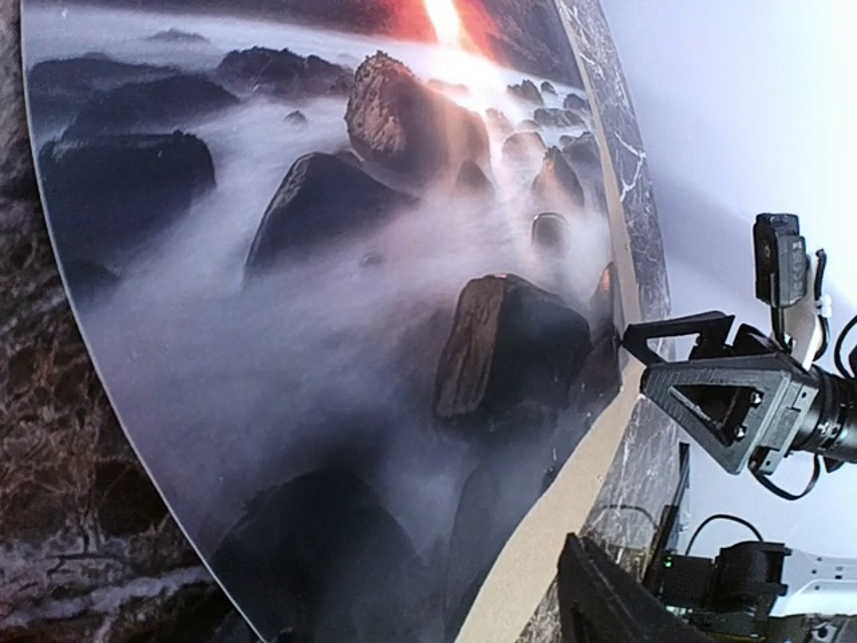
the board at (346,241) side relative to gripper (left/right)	Left.
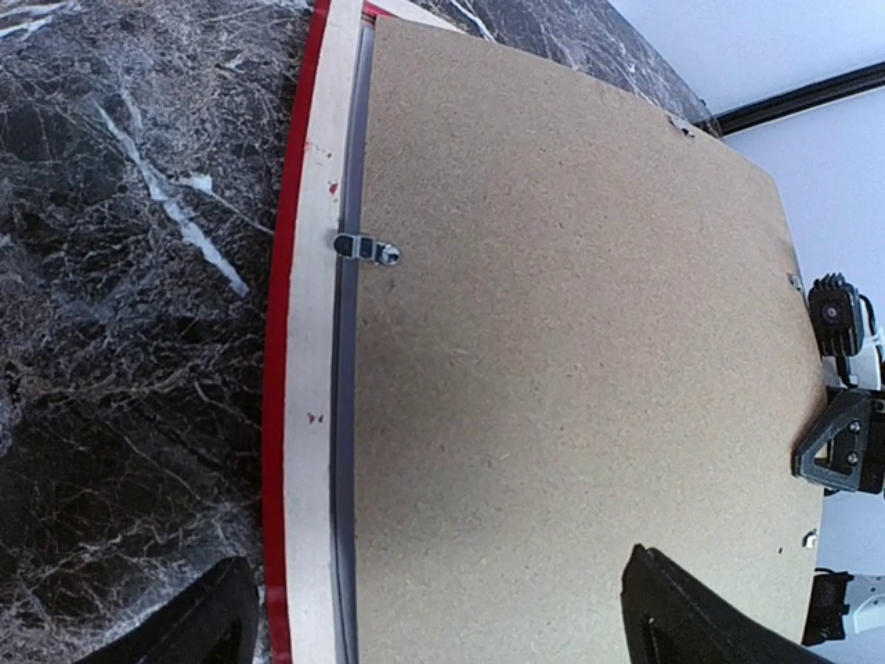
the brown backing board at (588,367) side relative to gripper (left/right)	Right.
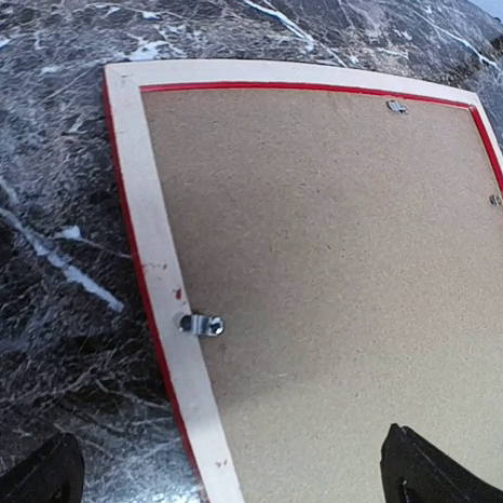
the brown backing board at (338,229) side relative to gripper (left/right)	Right.
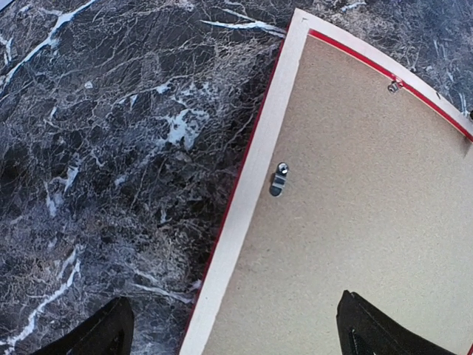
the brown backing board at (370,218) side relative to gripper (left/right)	Right.
